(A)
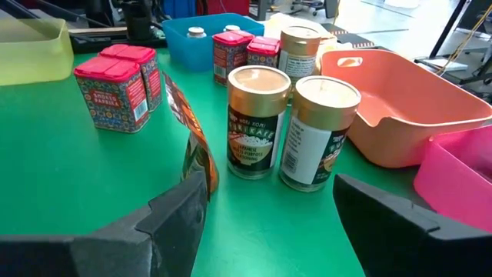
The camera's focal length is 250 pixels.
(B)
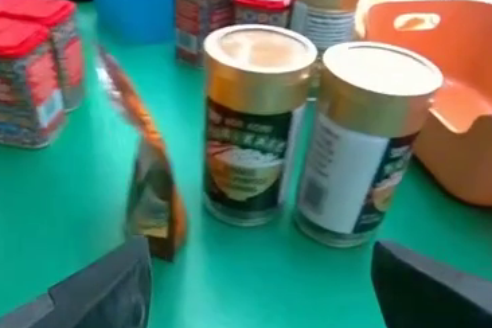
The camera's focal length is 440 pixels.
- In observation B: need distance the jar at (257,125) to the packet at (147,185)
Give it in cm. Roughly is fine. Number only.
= 6
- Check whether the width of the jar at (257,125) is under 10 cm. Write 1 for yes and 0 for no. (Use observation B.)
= 1
